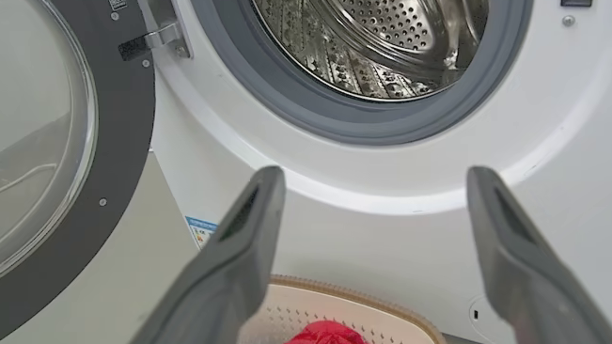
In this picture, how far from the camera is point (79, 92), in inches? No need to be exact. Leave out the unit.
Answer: 19
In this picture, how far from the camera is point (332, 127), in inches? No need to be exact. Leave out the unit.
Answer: 20
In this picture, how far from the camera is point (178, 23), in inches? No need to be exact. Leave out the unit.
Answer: 21
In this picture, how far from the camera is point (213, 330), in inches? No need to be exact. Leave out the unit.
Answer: 3
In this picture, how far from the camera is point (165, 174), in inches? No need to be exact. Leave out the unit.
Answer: 27
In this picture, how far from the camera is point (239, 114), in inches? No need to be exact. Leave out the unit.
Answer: 23
